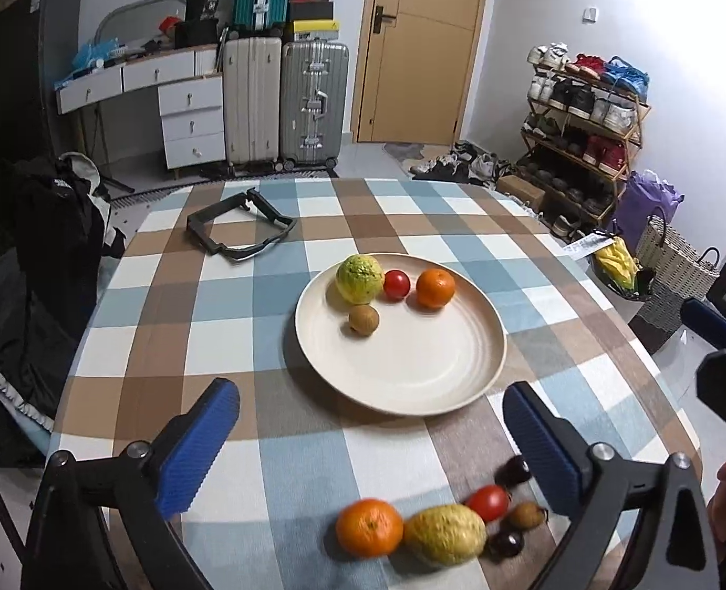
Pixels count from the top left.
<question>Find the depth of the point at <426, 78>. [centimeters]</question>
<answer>Around 207.0 centimeters.</answer>
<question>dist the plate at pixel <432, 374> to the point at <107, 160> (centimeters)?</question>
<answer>Approximately 243.3 centimeters.</answer>
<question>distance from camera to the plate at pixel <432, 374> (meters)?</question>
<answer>0.280 meters or so.</answer>
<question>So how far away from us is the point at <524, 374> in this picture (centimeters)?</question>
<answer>I'd say 28.9 centimeters.</answer>
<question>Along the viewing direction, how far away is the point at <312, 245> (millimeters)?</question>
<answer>About 415 millimeters from the camera.</answer>
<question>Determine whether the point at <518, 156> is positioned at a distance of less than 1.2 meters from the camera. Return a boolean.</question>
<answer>False</answer>
